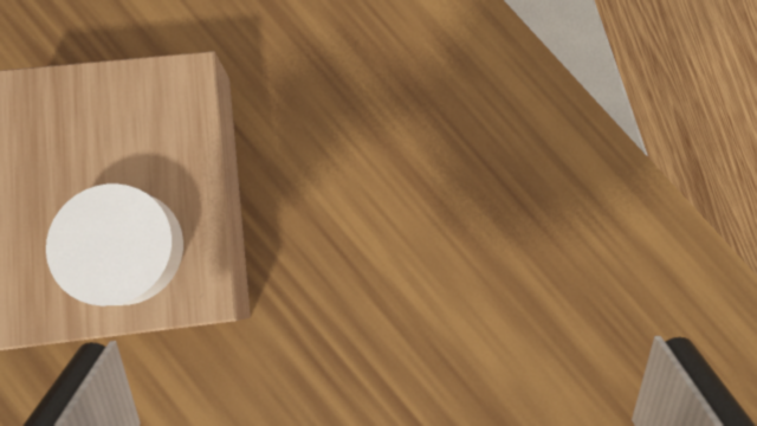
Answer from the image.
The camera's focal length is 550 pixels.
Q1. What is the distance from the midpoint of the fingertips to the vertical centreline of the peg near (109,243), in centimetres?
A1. About 6.3 cm.

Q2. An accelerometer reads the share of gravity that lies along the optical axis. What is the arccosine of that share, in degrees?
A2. About 9 degrees.

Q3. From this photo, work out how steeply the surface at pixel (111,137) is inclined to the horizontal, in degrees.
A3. About 0 degrees.

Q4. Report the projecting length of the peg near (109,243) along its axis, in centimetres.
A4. About 0.9 cm.

